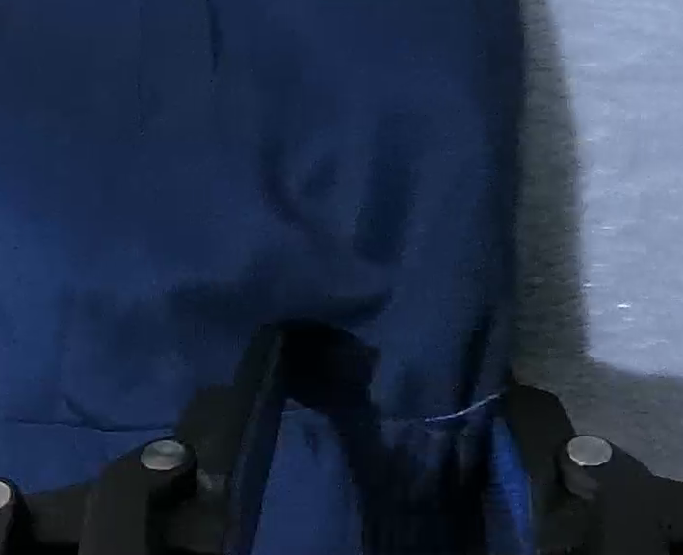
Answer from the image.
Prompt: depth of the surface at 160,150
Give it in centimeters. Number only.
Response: 13.8

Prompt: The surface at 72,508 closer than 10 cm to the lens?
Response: Yep

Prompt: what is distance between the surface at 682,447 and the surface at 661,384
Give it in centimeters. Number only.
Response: 1.3

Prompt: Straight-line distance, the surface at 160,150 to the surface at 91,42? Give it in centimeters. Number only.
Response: 5.7

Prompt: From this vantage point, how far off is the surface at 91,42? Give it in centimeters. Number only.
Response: 16.1

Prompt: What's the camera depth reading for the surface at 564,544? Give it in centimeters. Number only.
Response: 6.6

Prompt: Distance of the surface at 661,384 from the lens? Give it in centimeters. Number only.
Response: 9.4

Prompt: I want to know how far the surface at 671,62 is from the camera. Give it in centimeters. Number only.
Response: 9.3

